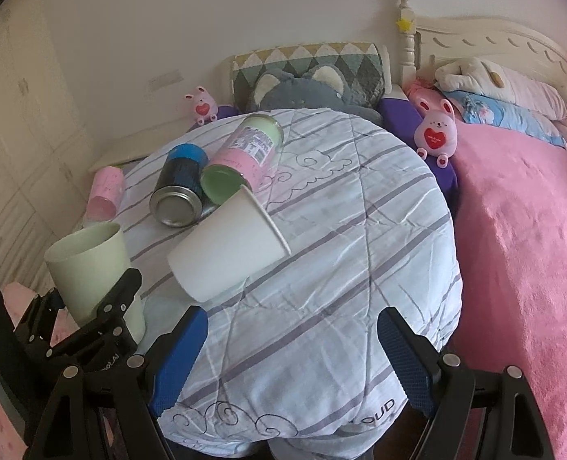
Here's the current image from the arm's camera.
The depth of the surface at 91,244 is 7 inches.
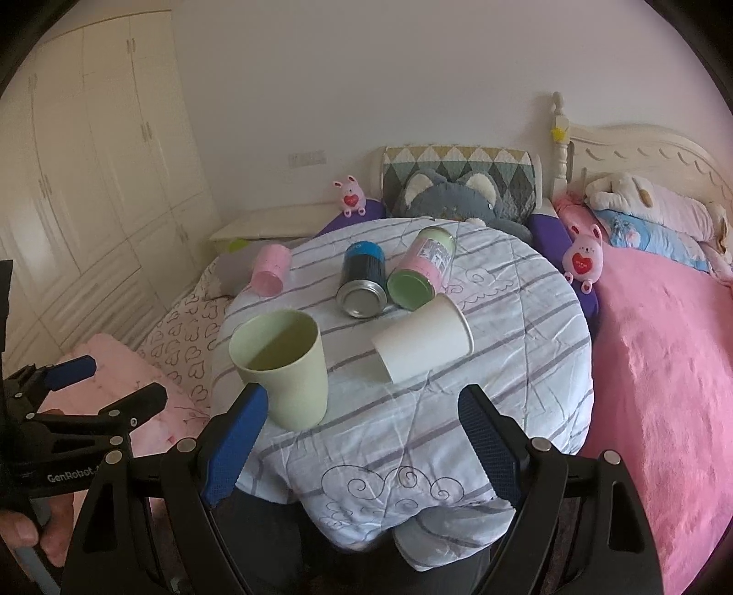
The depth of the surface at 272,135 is 56 inches.
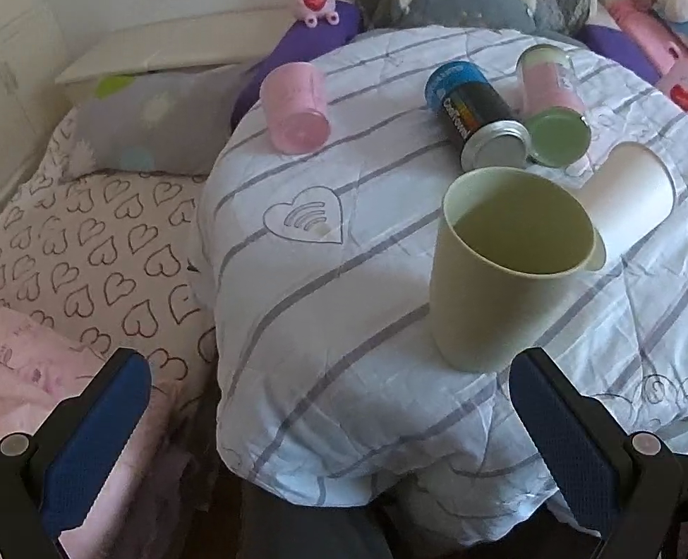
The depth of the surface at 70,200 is 43 inches.
